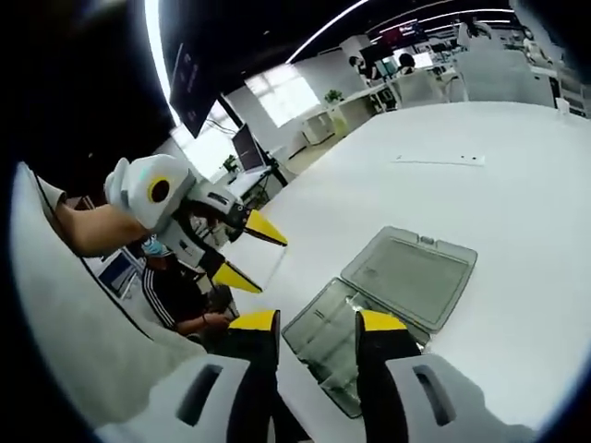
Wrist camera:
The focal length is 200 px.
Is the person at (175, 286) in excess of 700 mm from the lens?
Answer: Yes
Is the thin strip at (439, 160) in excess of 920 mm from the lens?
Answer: No
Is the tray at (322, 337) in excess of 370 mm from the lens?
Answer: No
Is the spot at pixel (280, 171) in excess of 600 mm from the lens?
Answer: Yes
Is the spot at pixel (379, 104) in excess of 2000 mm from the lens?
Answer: Yes
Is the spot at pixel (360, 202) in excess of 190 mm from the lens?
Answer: Yes
